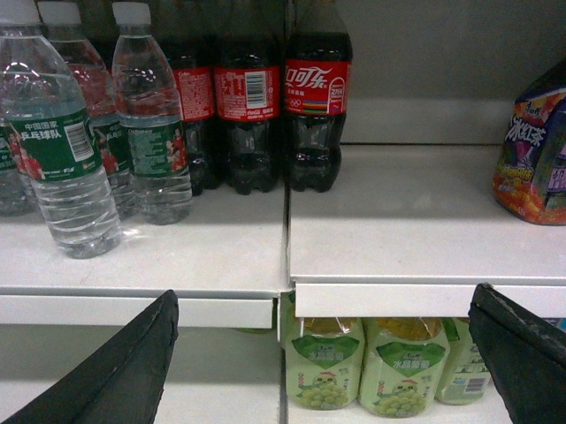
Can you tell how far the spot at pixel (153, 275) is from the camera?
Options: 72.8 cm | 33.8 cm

33.8 cm

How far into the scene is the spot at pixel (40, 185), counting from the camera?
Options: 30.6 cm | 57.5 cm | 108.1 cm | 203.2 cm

30.6 cm

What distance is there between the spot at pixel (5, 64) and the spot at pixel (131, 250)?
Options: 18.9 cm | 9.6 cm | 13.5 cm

18.9 cm

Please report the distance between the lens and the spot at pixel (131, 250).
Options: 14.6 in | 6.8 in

14.6 in

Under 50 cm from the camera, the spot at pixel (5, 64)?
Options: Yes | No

Yes

